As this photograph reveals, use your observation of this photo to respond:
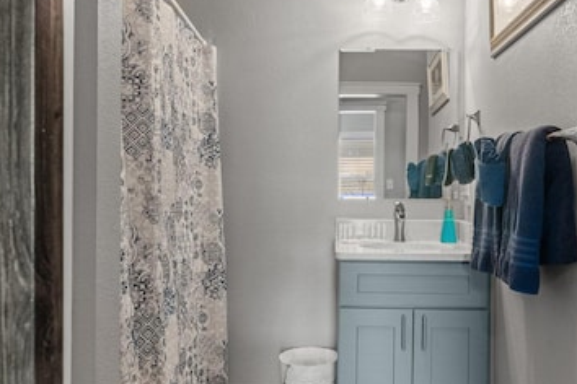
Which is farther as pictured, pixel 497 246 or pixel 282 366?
pixel 282 366

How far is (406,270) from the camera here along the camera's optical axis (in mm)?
2170

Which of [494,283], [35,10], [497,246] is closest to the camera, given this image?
[35,10]

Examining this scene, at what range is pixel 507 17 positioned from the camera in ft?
6.22

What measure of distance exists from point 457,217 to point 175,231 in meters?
1.40

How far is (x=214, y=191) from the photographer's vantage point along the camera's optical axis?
101 inches

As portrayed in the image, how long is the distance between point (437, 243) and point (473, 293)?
0.51 meters

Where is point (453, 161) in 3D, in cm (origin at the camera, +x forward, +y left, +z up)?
(230, -71, 13)

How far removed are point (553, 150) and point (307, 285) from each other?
1.59 m

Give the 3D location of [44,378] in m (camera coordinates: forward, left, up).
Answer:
(0.48, 0.20, -0.16)

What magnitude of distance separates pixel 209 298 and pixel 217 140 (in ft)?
2.37

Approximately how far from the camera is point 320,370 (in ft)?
7.97

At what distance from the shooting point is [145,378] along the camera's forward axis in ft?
5.69

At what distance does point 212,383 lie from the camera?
8.54ft

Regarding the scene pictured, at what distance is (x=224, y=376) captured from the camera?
2640 millimetres

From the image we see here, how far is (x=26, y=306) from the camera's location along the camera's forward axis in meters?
0.47

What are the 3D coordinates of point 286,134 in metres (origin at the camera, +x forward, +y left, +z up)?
(2.77, 0.00, 0.29)

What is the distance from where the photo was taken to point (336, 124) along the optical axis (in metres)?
2.73

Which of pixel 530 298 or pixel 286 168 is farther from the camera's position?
pixel 286 168

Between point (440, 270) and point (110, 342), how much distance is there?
168cm

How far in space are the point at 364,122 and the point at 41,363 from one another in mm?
2366

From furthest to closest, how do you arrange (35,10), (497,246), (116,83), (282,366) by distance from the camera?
(282,366)
(497,246)
(116,83)
(35,10)

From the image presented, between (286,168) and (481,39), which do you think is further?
(286,168)
